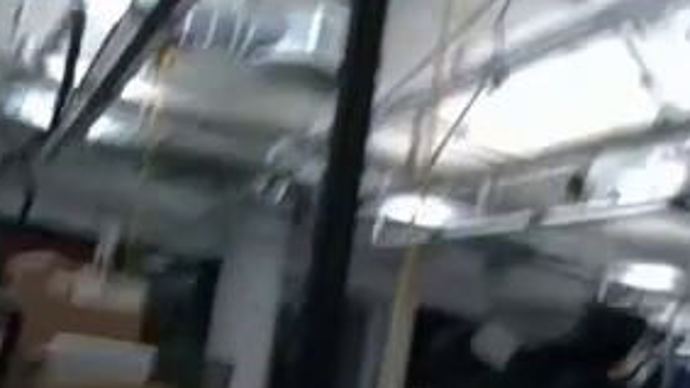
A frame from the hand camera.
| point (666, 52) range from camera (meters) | 3.46 |
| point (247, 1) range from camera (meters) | 3.78 |
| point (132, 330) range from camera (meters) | 2.59 |
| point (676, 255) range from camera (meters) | 4.51 |
